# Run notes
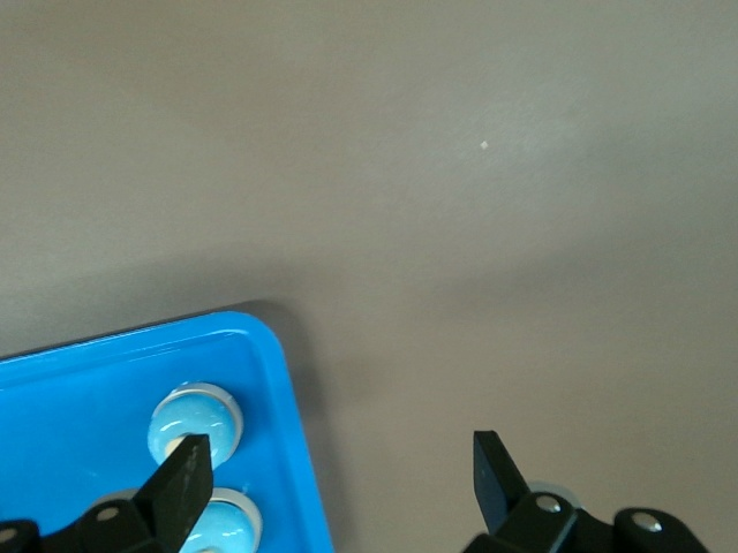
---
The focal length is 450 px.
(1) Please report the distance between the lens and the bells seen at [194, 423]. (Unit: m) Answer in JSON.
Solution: {"result_m": 0.301}
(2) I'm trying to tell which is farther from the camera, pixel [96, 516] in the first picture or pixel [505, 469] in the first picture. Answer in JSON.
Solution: {"result": "pixel [505, 469] in the first picture"}
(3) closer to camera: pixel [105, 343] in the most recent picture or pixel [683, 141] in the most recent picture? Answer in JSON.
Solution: {"result": "pixel [105, 343] in the most recent picture"}
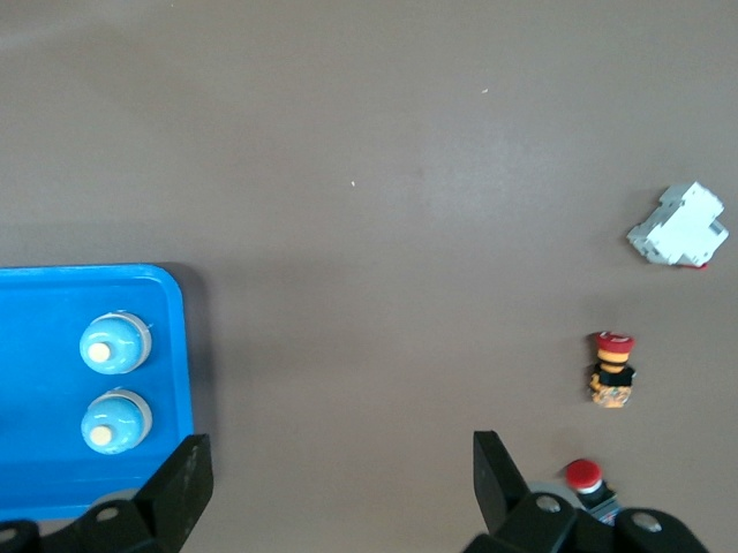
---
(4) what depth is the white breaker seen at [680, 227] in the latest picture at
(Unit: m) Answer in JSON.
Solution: {"result_m": 0.451}
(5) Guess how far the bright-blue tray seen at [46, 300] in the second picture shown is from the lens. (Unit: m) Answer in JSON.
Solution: {"result_m": 0.462}
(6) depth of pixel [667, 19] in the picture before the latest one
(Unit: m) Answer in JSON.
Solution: {"result_m": 0.329}
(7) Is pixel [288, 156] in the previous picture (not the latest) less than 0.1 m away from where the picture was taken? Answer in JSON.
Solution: {"result": false}
